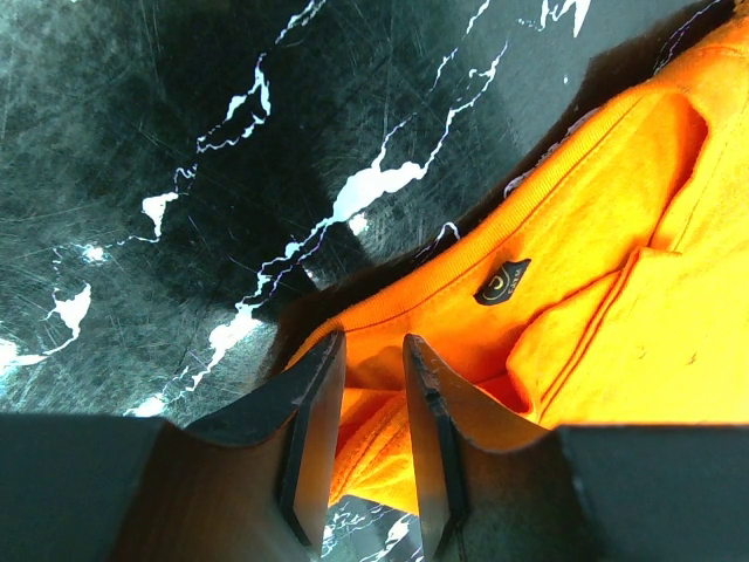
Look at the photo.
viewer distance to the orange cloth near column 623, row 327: 21.4 cm
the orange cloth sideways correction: 11.8 cm right
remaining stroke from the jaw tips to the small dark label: 1.7 cm
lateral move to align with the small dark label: 4.3 cm right
